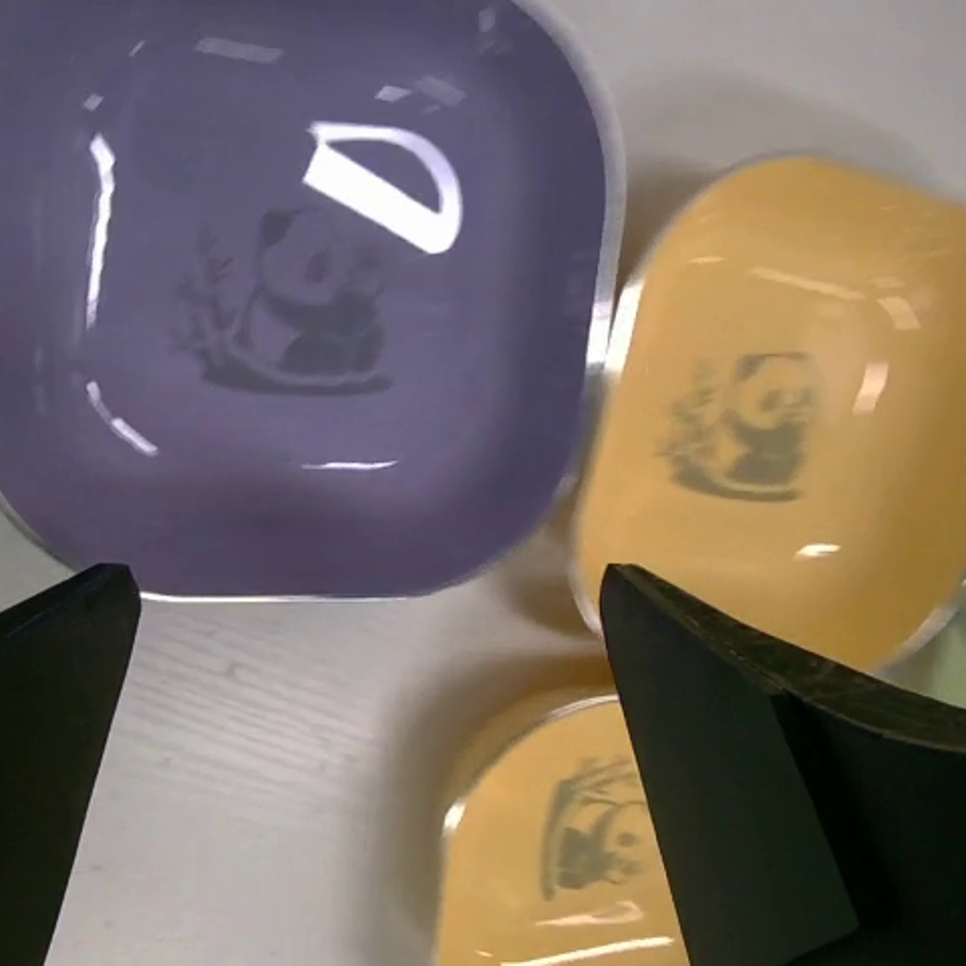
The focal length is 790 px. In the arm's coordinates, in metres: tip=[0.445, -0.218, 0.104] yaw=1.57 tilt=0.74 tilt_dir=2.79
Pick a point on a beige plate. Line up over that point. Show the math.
Beige plate: at (822, 337)
Spot straight below the gripper: (296, 500)
Offset right in the picture ≈ 0.169 m
Offset up in the picture ≈ 0.043 m
Picture right, in the arm's axes = (cos(yaw), sin(yaw)) = (cos(1.57), sin(1.57)) = (0.001, 1.000)
Picture up, in the arm's axes = (-sin(yaw), cos(yaw)) = (-1.000, 0.001)
Move = offset right * picture right + offset up * picture up = 0.169 * (0.001, 1.000) + 0.043 * (-1.000, 0.001) = (-0.043, 0.169) m
New position = tip + move = (0.445, -0.218) + (-0.043, 0.169) = (0.402, -0.049) m
Distance to move = sqrt((-0.043)^2 + 0.169^2) = 0.174 m
Lined up to begin with (within 0.02 m)? 0.174 >= 0.02, so no
